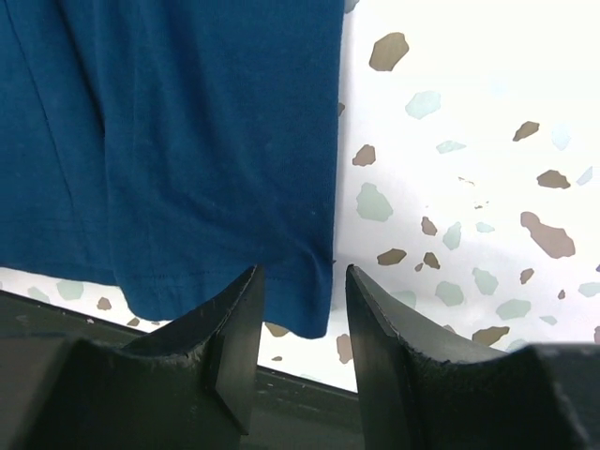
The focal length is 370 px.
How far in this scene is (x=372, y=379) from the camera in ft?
0.300

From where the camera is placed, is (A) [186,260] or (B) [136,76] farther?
(A) [186,260]

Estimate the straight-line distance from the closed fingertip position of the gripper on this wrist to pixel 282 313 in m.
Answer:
0.050

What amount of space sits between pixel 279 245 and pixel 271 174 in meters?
0.034

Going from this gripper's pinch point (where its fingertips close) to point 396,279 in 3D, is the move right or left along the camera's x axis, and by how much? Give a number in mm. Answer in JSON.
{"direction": "right", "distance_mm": 46}

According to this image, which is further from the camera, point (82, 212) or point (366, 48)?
point (82, 212)

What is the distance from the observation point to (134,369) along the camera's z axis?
44 mm

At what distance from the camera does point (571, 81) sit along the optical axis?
13.8 centimetres

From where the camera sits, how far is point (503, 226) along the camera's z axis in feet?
0.539

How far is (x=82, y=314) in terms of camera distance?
22.8 centimetres

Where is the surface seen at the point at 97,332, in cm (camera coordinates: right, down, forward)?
(-13.2, 6.4, 22.9)

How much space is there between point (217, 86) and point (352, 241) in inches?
3.61

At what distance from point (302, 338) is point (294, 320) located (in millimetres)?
23

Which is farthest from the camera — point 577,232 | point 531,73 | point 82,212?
point 82,212

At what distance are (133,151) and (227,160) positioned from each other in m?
0.042

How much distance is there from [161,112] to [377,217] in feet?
0.351

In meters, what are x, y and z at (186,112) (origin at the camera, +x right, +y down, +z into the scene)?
(-0.052, -0.051, 0.158)

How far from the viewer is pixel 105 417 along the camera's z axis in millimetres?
40

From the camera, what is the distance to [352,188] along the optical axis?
0.553 ft

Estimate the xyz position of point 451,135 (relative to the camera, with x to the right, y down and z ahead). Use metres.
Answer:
(0.060, -0.040, 0.153)

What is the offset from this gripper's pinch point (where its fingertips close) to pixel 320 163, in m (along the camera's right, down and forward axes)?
(0.007, -0.047, 0.013)

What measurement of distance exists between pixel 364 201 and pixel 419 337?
3.89 inches

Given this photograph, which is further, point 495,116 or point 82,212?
point 82,212

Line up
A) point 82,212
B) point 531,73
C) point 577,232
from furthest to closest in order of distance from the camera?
point 82,212 → point 577,232 → point 531,73

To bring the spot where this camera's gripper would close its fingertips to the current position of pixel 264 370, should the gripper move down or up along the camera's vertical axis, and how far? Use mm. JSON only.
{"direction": "down", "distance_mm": 67}

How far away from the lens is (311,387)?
22.1cm

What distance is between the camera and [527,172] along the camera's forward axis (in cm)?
15.4
